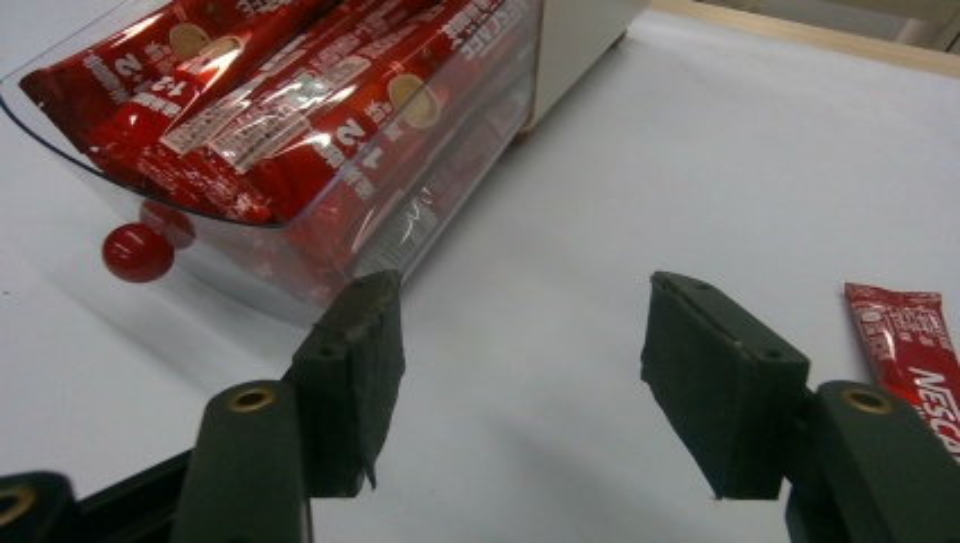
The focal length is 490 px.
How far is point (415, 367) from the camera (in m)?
0.15
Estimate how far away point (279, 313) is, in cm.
15.9
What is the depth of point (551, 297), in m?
0.17
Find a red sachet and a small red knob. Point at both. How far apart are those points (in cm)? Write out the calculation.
Red sachet: pixel (904, 338), depth ≈ 15.0 cm
Small red knob: pixel (139, 250), depth ≈ 13.7 cm
Offset in the image plane ≈ 22.7 cm
Depth offset = 15.0 - 13.7 = 1.3 cm
Total distance = √(offset in the image plane² + depth offset²) = √(22.7² + 1.3²) = 22.7 cm
